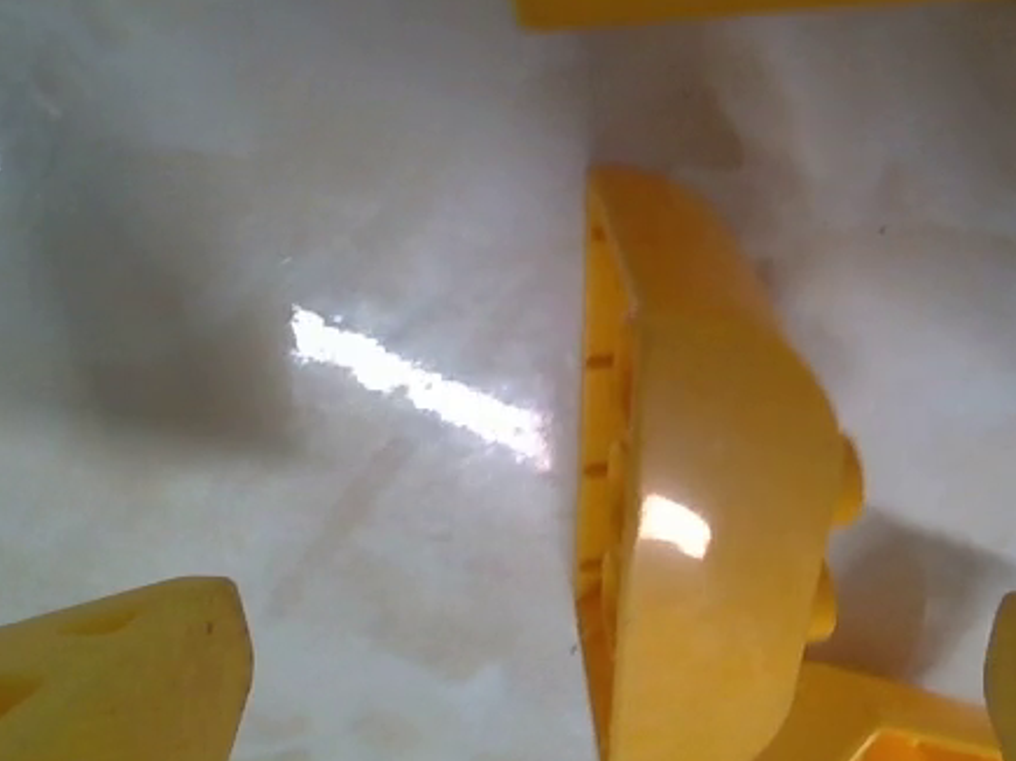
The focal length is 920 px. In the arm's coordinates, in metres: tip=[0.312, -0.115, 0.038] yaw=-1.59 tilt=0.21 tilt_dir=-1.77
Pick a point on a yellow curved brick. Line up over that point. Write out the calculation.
Yellow curved brick: pixel (699, 498)
Going straight down, the gripper lands at: (620, 630)
Error right in the picture ≈ 0.005 m
Error up in the picture ≈ 0.023 m
Picture right, in the arm's axes = (cos(yaw), sin(yaw)) = (cos(-1.59), sin(-1.59)) = (-0.019, -1.000)
Picture up, in the arm's axes = (-sin(yaw), cos(yaw)) = (1.000, -0.019)
Move = error right × picture right + error up × picture up = 0.005 × (-0.019, -1.000) + 0.023 × (1.000, -0.019) = (0.023, -0.005) m
New position = tip + move = (0.312, -0.115) + (0.023, -0.005) = (0.335, -0.120) m
Distance to move = √(0.023² + (-0.005)²) = 0.024 m
Already lined up (within 0.02 m)? 0.024 ≥ 0.02, so no
